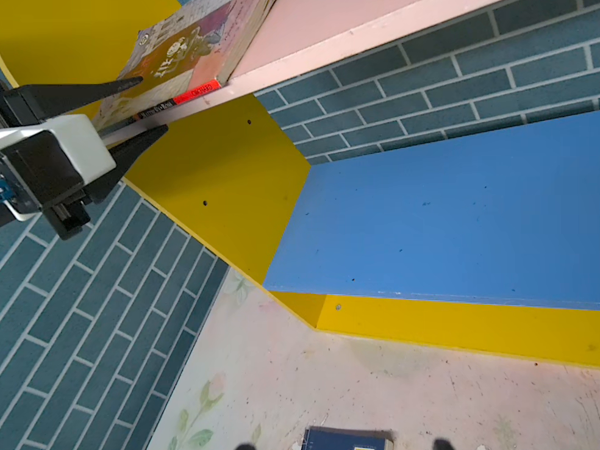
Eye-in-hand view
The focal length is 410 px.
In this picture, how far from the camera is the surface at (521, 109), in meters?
0.569 m

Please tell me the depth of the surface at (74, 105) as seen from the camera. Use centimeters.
29.3 cm

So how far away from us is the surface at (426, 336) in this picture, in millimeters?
526 mm

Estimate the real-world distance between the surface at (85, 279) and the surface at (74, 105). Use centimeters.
51.7 cm

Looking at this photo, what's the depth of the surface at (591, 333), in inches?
16.2 in

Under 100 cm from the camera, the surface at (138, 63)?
Yep

